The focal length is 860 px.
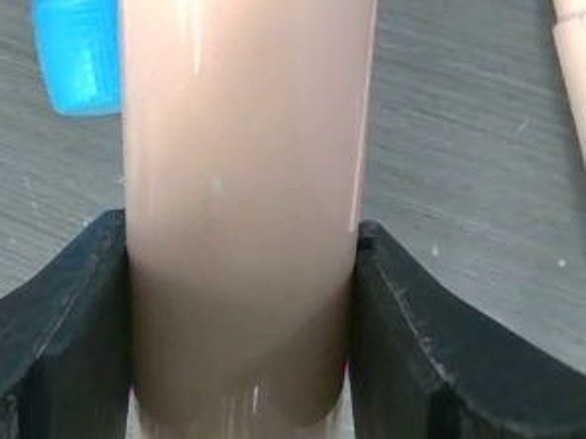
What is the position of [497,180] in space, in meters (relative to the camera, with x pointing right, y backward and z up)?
(0.074, -0.314, 0.015)

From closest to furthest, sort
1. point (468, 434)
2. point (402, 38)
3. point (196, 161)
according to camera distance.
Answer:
1. point (468, 434)
2. point (196, 161)
3. point (402, 38)

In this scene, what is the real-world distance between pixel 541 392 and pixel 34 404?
0.149 feet

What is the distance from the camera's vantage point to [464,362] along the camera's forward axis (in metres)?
0.09

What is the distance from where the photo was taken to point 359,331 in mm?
130

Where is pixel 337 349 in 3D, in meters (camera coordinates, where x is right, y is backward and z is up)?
(0.006, -0.125, -0.018)

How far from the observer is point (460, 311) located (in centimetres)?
10.3

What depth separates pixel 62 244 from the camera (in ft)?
1.12

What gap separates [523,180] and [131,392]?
8.41 inches

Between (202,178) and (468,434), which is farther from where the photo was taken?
(202,178)

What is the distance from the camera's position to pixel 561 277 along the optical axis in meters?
0.31

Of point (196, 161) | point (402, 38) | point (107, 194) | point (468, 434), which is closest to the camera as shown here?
point (468, 434)

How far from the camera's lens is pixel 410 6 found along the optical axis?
0.31 meters

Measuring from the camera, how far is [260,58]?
96 mm

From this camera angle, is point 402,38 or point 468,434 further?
point 402,38

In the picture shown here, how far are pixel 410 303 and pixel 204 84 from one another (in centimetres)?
3.6

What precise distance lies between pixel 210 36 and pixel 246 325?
40 mm

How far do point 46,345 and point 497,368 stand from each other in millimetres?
46

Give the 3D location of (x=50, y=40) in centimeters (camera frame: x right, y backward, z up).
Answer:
(-8.5, -29.3, 6.3)

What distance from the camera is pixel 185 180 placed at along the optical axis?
105 mm

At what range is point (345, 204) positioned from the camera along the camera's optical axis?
0.11 m

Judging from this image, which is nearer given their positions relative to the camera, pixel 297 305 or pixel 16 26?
pixel 297 305

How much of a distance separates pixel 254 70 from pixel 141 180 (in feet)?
0.08
